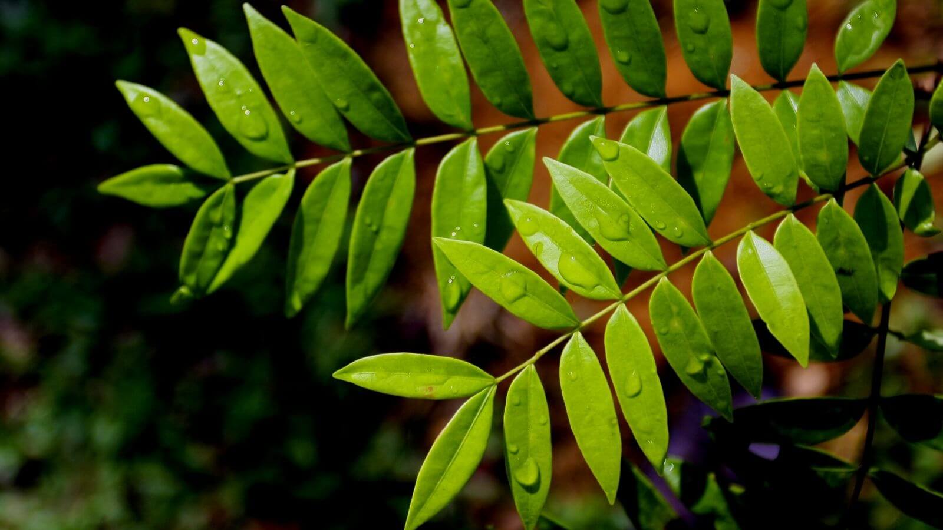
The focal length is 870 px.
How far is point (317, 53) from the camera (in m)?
0.211
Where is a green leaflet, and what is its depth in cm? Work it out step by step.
Pixel: (457, 219)
Opposite edges: (446, 328), (467, 139)
Apparent size = √((467 - 446)² + (328 - 139)²) = 190 px
Actual size ≈ 4.8 cm
Depth = focal length · actual size / apparent size = 870 · 4.8 / 190 = 22.0 cm
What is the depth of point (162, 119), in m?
0.216
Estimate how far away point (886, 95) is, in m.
0.198
